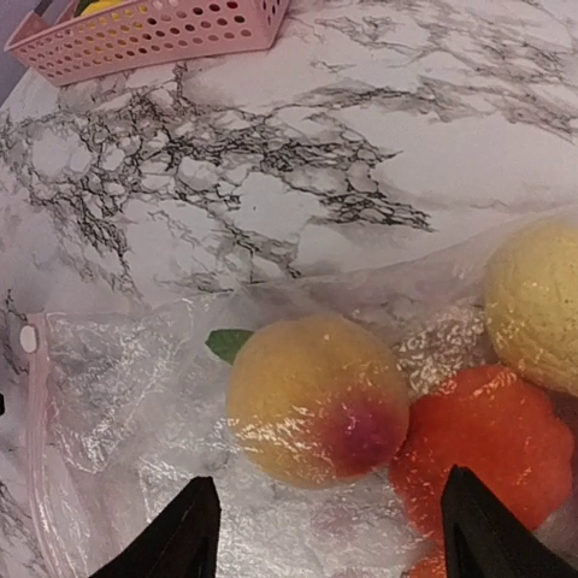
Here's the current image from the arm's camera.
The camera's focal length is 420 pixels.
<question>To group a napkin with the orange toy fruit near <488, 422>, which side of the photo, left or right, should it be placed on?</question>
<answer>right</answer>
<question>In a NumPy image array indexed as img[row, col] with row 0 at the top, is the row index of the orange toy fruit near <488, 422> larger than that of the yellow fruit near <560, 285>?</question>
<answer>yes</answer>
